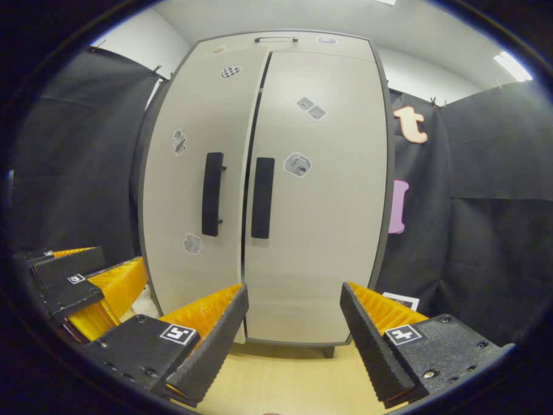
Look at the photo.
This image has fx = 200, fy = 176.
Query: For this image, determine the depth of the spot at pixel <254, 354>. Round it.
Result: 40 centimetres
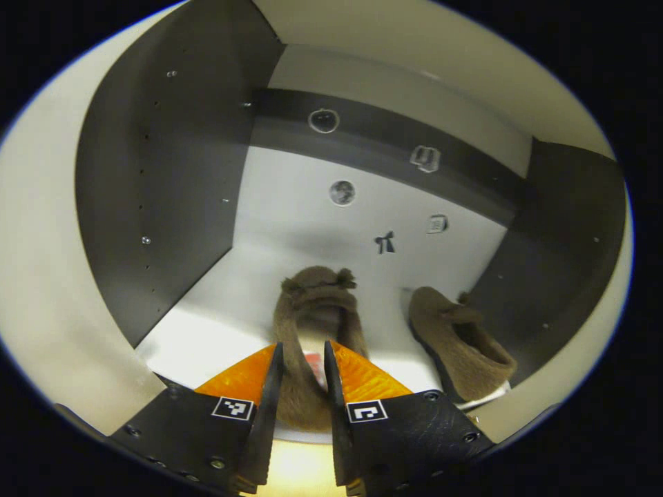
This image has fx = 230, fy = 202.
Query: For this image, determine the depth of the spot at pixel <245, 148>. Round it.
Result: 28 centimetres
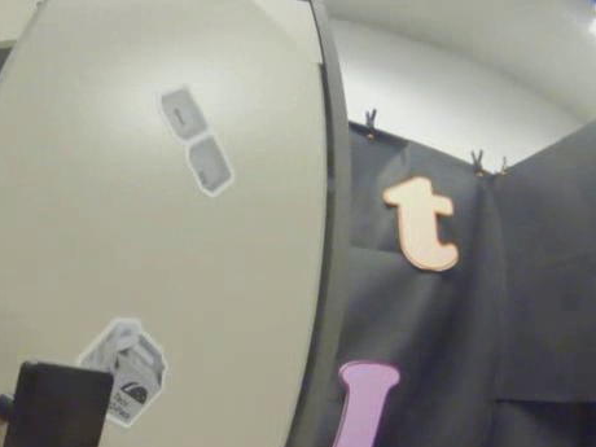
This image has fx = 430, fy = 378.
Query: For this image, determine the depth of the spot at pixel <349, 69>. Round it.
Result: 109 centimetres
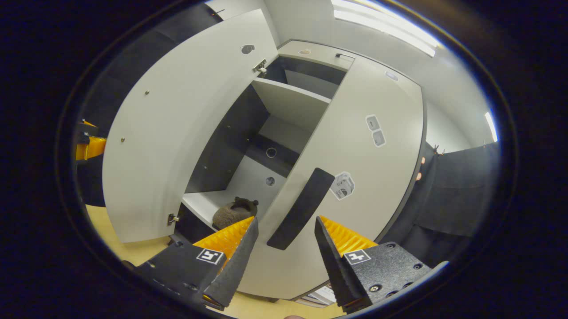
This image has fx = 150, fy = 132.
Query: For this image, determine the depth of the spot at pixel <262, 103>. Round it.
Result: 50 centimetres
